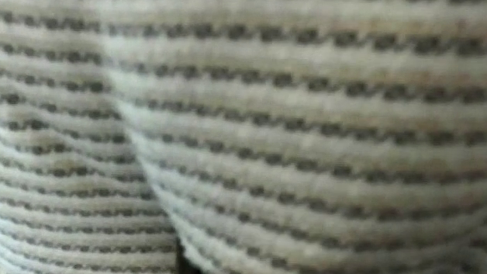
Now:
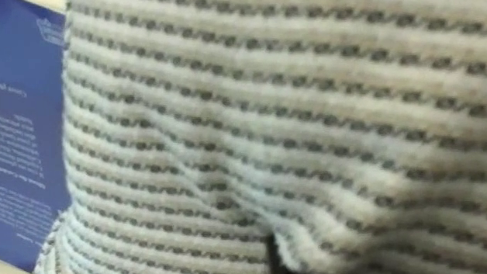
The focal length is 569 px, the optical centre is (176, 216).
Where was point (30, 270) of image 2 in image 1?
hidden
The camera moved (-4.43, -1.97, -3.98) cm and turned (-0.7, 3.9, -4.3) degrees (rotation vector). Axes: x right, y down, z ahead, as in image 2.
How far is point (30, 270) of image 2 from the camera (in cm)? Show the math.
Match in image 1: hidden, so can't triangulate
Depth ~ 44.7 cm
